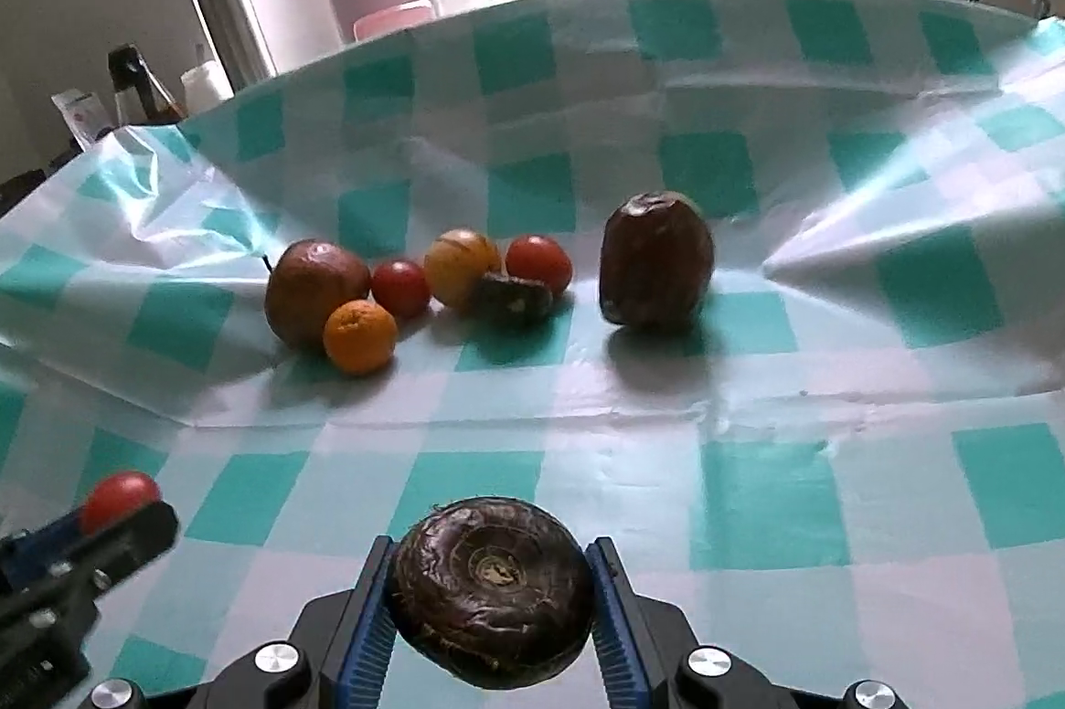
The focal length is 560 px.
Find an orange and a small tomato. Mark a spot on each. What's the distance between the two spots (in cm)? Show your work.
Orange: at (358, 337), depth ~ 28.7 cm
Small tomato: at (401, 287), depth ~ 32.3 cm
Gap across the image ~ 3.8 cm
Depth gap = 32.3 - 28.7 = 3.6 cm
Total distance = sqrt(gap across the image**2 + depth gap**2) = sqrt(3.8**2 + 3.6**2) = 5.2 cm
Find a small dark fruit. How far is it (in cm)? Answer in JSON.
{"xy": [516, 296], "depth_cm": 27.9}
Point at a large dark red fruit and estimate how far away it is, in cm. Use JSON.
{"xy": [657, 259], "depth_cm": 23.1}
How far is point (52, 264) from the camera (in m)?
0.281
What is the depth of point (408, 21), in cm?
40.3
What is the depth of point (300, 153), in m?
0.395
